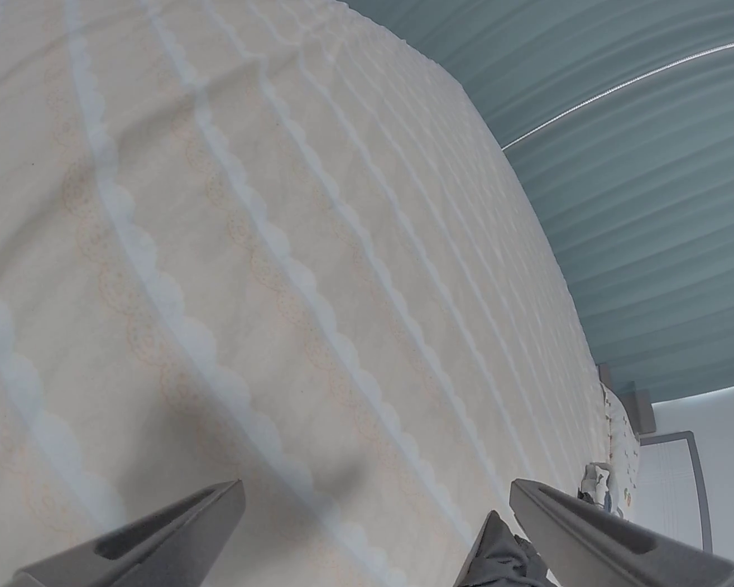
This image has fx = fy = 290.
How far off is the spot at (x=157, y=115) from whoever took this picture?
0.149m.
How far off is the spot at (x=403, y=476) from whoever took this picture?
0.175m.
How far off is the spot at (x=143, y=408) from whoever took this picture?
0.098m.
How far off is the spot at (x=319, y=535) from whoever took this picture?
0.122m.
